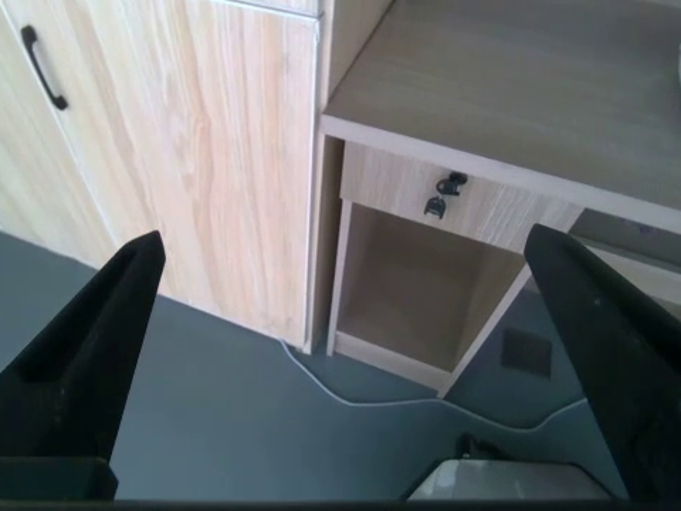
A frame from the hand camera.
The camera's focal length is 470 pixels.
**Question:** the point at (63, 199) vs the point at (548, 100), which is further away
Reply in plain English.
**Answer:** The point at (63, 199) is further away.

**Question:** the depth at the point at (168, 190)? Reply in plain English.
**Answer:** Looks like 0.794 m.

**Question:** The point at (413, 444) — depth? Reply in plain English.
**Answer:** Somewhere near 1.091 m.

**Question:** Quick one: depth of the point at (261, 303)? Reply in plain English.
**Answer:** That's 1.024 m.

**Question:** How far from the camera would you say the point at (36, 48) is? Reply in plain English.
**Answer:** It's about 0.609 m away.

**Question:** does the point at (339, 355) exceed 0.75 m in distance from the camera
(yes/no)
**Answer:** yes

